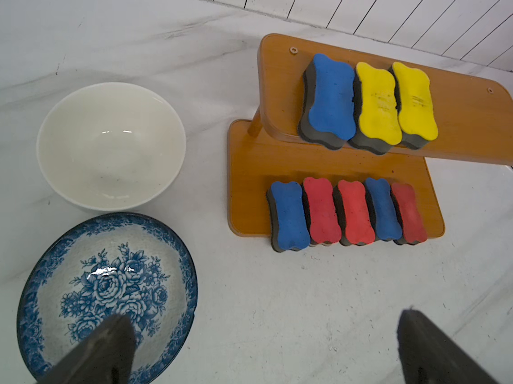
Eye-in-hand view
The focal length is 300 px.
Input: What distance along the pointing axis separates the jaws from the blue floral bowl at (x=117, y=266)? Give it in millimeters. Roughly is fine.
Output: about 132 millimeters
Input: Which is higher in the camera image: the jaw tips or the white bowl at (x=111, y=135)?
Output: the white bowl at (x=111, y=135)
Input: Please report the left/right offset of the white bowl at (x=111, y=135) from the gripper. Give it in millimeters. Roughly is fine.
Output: left by 152 millimeters
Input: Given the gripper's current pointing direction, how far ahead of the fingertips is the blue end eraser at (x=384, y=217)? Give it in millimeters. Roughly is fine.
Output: about 219 millimeters
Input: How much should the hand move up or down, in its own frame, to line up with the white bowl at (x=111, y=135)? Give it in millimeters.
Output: down by 40 millimeters
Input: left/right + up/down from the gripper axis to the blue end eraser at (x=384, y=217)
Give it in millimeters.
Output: right by 147 millimeters / down by 133 millimeters
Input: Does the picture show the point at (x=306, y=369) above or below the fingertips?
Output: below
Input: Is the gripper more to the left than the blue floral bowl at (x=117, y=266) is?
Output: no
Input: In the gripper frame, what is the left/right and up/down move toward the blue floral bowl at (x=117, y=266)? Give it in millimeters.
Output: left by 122 millimeters / down by 115 millimeters
